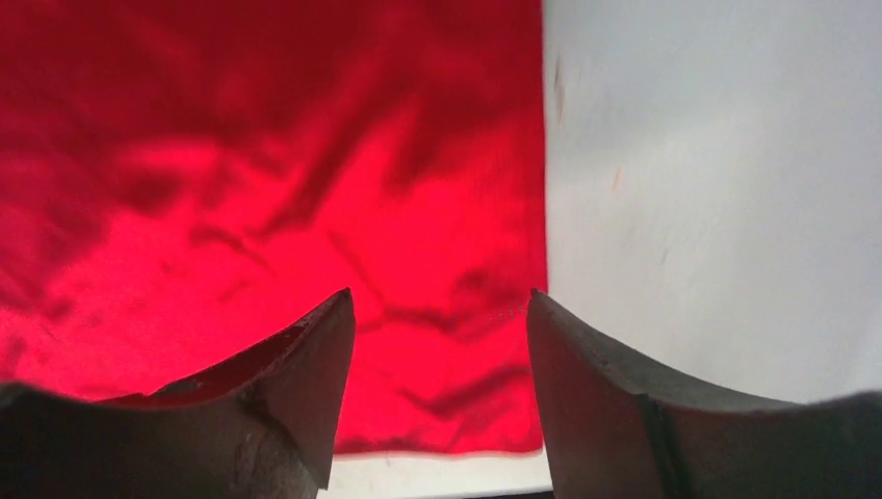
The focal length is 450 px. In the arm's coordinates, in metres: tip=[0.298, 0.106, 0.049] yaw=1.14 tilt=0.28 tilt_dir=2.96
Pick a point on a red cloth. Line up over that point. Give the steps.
Red cloth: pixel (267, 151)
Going straight down, the gripper lands at: (447, 233)
Offset right in the picture ≈ -0.066 m
Offset up in the picture ≈ 0.034 m
Picture right, in the arm's axes = (cos(yaw), sin(yaw)) = (cos(1.14), sin(1.14)) = (0.418, 0.909)
Picture up, in the arm's axes = (-sin(yaw), cos(yaw)) = (-0.909, 0.418)
Move = offset right × picture right + offset up × picture up = -0.066 × (0.418, 0.909) + 0.034 × (-0.909, 0.418) = (-0.058, -0.046) m
New position = tip + move = (0.298, 0.106) + (-0.058, -0.046) = (0.240, 0.060) m
Distance to move = √((-0.058)² + (-0.046)²) = 0.074 m
Already lined up (within 0.02 m)? 0.074 ≥ 0.02, so no
